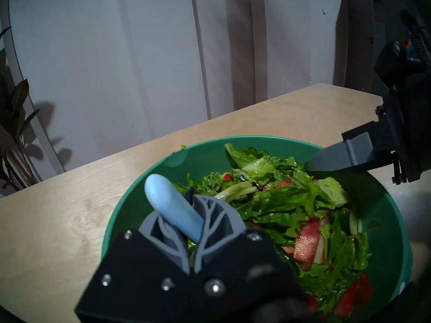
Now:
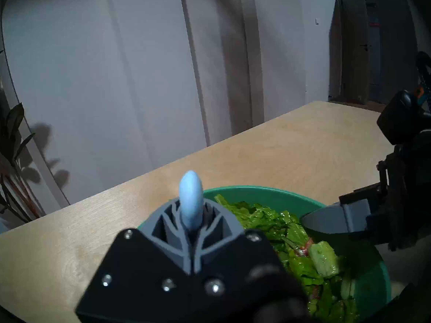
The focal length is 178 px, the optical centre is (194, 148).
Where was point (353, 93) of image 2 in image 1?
[357, 85]
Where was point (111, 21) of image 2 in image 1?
[117, 0]
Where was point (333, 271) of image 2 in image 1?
[341, 201]
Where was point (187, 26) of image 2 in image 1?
[194, 6]
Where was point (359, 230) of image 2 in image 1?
[362, 163]
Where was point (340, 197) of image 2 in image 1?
[343, 134]
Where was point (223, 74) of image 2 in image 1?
[228, 57]
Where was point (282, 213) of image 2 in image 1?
[287, 159]
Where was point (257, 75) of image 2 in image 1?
[262, 60]
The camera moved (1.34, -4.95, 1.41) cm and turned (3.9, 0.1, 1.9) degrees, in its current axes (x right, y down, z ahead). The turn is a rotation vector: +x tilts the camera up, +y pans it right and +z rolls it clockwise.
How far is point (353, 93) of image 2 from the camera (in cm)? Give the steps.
Same point in image 1: (357, 85)
Lens distortion: too large to triangulate
Estimated depth ≈ 303.3 cm
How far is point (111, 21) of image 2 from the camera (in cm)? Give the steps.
Same point in image 1: (117, 0)
Lens distortion: too large to triangulate
Estimated depth ≈ 116.5 cm
